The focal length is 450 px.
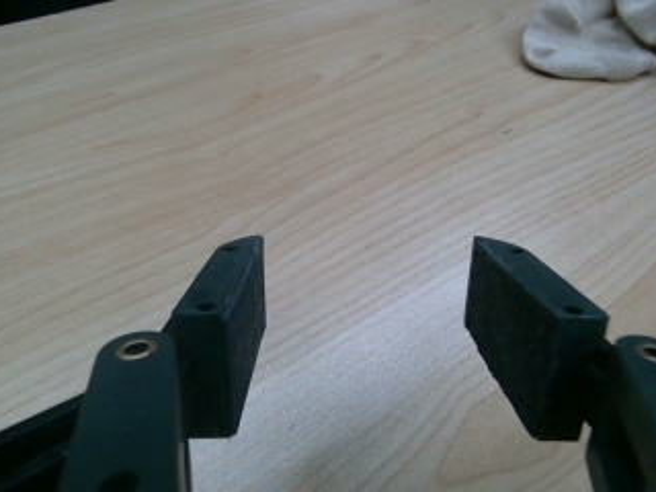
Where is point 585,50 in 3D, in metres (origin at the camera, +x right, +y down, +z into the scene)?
(0.165, -0.126, 0.285)

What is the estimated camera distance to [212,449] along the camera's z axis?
0.131 meters

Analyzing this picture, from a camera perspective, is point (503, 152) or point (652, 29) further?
point (652, 29)

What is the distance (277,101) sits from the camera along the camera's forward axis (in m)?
0.266

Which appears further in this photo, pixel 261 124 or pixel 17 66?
pixel 17 66

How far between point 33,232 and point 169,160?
0.070 metres

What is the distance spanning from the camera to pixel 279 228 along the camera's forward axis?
0.193m

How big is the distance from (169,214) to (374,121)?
0.395 feet

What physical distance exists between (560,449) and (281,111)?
0.210m

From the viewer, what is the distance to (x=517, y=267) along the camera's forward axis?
86 mm

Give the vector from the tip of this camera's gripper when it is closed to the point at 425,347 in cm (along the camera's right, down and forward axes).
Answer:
(2.5, 2.7, 3.8)

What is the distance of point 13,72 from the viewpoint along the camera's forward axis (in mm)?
300

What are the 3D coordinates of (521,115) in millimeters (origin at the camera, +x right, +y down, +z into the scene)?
(107, -72, 246)

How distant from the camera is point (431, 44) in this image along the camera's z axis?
12.33 inches

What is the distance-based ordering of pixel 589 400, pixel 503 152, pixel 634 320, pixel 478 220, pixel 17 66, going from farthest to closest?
1. pixel 17 66
2. pixel 503 152
3. pixel 478 220
4. pixel 634 320
5. pixel 589 400

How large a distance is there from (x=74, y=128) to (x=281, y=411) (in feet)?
0.689

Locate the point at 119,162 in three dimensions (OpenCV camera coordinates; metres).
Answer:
(-0.108, -0.043, 0.228)

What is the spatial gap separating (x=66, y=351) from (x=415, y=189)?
156 millimetres

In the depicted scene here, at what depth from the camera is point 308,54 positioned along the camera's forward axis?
30.8 centimetres

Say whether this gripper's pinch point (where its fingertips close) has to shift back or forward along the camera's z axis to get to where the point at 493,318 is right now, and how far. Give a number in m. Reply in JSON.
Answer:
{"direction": "back", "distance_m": 0.022}

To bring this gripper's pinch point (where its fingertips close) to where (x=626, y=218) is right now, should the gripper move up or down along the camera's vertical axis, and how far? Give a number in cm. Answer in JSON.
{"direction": "up", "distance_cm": 1.9}

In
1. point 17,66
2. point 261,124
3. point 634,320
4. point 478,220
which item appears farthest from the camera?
point 17,66

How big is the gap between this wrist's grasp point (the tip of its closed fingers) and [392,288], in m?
0.058

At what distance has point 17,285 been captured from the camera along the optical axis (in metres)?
0.175

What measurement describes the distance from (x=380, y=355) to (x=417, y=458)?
0.112 feet

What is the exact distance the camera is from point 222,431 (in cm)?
7.6
